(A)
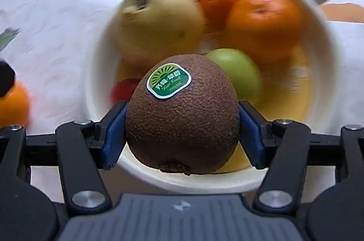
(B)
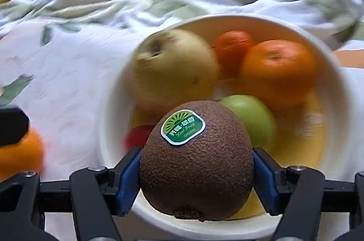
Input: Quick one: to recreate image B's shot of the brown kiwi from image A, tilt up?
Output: Yes
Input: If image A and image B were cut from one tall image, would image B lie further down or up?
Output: Up
